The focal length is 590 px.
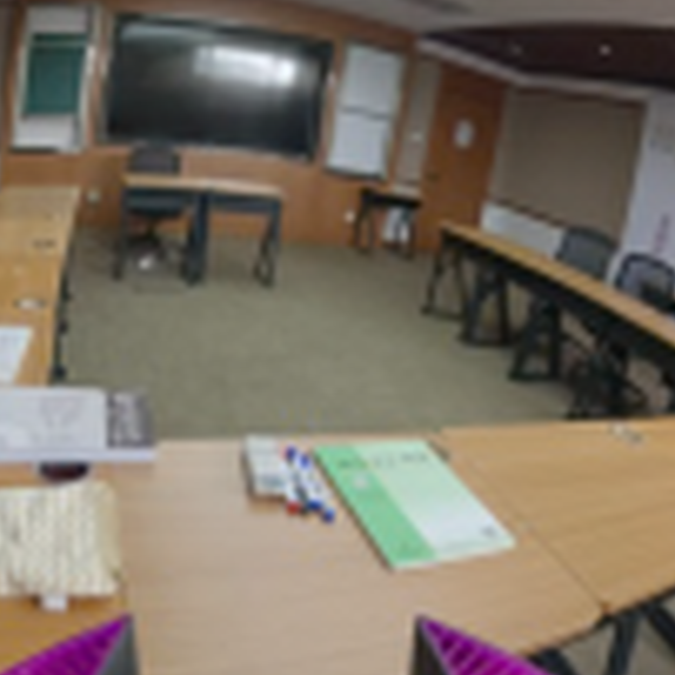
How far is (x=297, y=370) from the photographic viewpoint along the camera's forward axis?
10.322ft

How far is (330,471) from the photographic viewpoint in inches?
33.67

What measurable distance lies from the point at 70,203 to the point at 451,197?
5.486 m

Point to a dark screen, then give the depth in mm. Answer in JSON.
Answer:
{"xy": [203, 76], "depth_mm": 5445}

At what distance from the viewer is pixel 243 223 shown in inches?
240.67

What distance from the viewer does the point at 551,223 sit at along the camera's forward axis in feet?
21.967

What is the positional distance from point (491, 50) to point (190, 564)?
6885 millimetres

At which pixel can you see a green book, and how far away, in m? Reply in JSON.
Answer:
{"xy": [411, 497], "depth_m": 0.836}

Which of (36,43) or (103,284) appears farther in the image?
(36,43)

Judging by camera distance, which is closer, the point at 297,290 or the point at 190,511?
the point at 190,511

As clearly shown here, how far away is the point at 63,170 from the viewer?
17.199ft

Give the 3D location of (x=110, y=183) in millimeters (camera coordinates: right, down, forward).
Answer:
(-2251, -1612, 5490)

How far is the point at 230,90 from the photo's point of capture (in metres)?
5.612

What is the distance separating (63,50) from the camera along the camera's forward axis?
4.756 meters

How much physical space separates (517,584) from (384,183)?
6449mm

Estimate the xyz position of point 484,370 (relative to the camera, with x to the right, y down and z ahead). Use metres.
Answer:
(0.980, 0.205, 3.807)

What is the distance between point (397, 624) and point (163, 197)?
3958 millimetres

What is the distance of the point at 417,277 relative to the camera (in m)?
6.114

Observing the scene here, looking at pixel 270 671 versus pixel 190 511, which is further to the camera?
pixel 190 511
